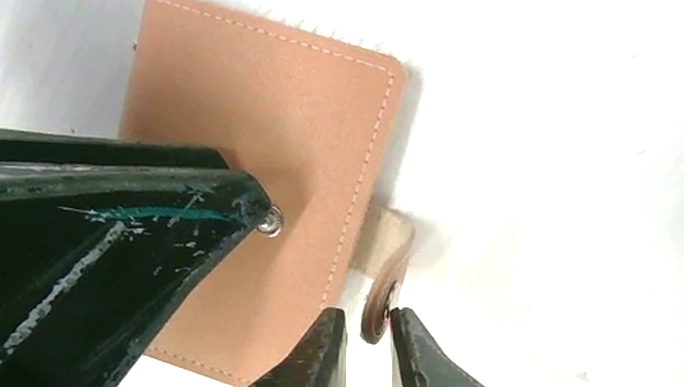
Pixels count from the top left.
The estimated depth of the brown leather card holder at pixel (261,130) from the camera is 17.5 centimetres.
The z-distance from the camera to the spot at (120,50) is 19.4 centimetres.
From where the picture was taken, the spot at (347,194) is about 17.2 centimetres away.
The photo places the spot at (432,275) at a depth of 18.3 centimetres.
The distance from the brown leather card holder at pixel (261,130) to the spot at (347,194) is 2.9 centimetres.
